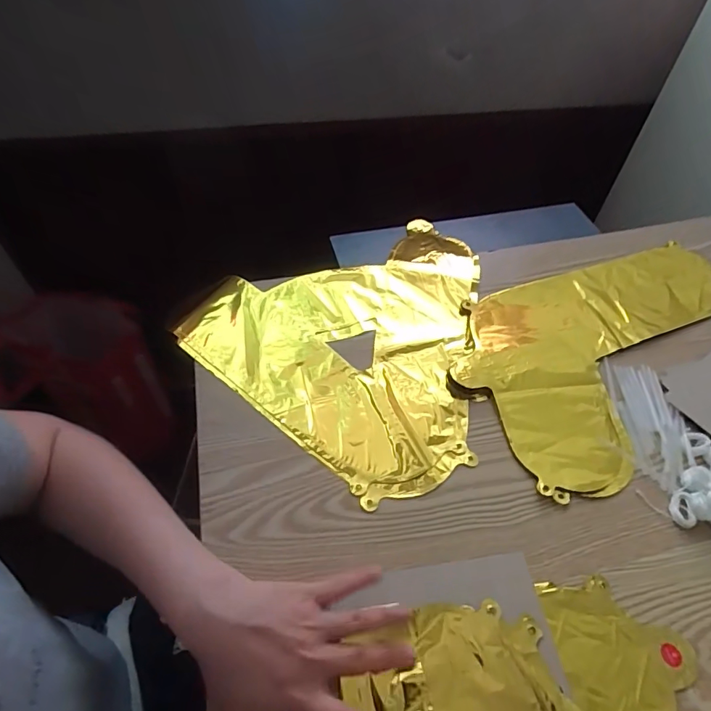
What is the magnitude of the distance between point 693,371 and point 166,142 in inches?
36.58

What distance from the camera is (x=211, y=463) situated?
43.8cm

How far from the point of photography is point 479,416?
1.589ft

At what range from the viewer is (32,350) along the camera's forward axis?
3.408 ft

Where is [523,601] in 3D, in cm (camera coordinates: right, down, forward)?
(13.2, 19.4, 37.0)

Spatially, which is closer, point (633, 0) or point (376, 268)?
point (376, 268)

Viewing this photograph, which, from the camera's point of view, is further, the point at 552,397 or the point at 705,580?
the point at 552,397

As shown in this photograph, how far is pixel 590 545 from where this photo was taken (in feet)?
1.339

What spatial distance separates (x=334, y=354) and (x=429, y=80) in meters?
0.799

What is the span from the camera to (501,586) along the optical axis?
37.6cm

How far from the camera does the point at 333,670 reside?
12.97 inches

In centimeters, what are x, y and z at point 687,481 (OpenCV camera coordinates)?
(31.2, 11.8, 44.3)

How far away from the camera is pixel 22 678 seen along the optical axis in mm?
259

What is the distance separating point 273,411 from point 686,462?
0.407 metres

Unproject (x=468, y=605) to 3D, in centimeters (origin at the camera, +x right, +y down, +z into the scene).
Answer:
(8.8, 19.5, 36.8)

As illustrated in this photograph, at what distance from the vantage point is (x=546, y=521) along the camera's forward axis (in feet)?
1.377

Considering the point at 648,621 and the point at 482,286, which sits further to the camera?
the point at 482,286

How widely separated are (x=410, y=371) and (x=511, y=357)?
0.115 m

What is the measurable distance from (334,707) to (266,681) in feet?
0.164

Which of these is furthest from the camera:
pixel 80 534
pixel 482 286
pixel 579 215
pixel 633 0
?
pixel 633 0

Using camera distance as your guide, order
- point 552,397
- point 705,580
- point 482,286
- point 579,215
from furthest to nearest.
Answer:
point 579,215 → point 482,286 → point 552,397 → point 705,580

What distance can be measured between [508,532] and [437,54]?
93.7 cm

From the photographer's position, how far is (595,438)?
47.2 cm
